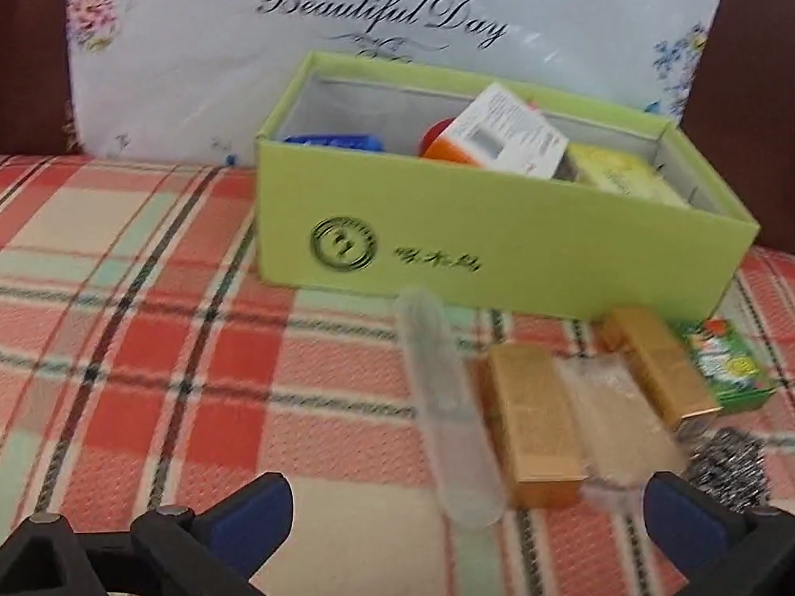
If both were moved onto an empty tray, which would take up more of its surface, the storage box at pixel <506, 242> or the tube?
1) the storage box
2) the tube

1) the storage box

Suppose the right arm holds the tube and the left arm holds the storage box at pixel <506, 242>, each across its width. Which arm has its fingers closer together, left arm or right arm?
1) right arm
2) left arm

1) right arm

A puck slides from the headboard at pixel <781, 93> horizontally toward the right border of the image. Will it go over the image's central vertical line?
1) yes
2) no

2) no

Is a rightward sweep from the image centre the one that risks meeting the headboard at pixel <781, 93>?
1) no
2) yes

2) yes

